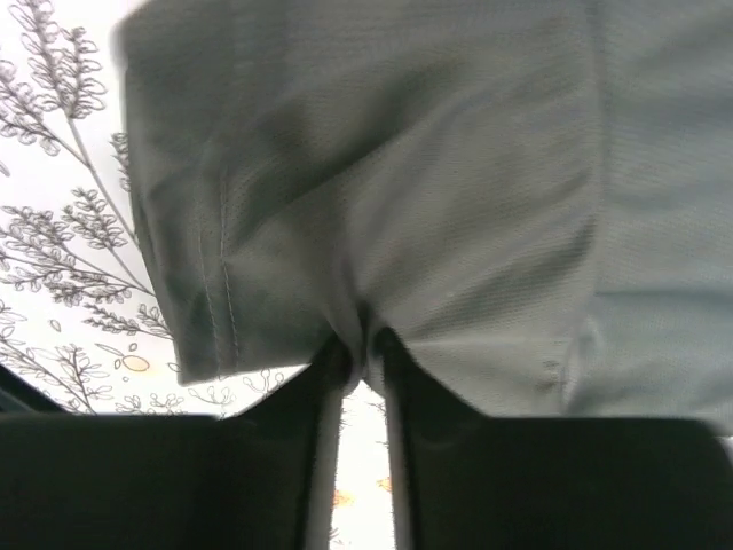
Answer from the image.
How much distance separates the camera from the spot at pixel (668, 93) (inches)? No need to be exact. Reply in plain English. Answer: The range from the camera to the spot at pixel (668, 93) is 4 inches.
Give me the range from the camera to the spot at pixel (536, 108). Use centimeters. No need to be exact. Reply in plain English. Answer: From the lens, the spot at pixel (536, 108) is about 10 centimeters away.
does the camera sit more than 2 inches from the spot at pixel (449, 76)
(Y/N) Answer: Y
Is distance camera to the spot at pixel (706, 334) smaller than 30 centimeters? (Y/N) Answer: Y
